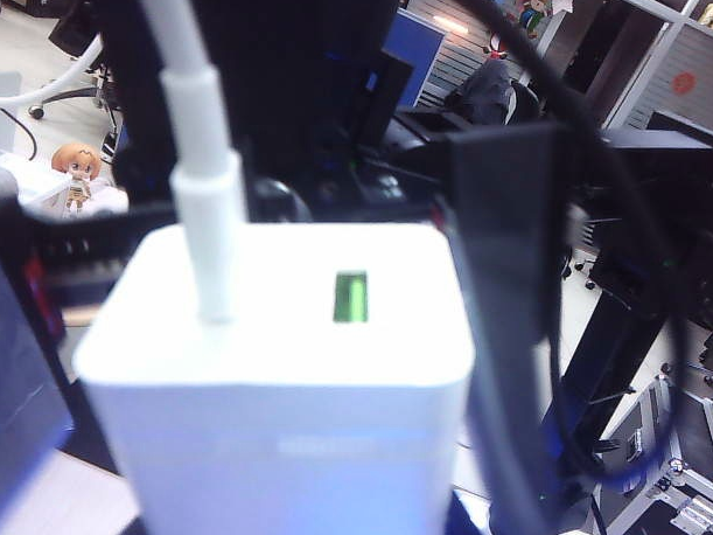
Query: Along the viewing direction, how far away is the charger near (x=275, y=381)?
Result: 2.1 inches
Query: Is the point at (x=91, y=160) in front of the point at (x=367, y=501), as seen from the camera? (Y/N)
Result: N
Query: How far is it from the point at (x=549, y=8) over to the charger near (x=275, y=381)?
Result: 124.8 inches
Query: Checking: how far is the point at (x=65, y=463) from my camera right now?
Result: 18.0 inches
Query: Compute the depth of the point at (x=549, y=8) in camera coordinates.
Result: 107.9 inches
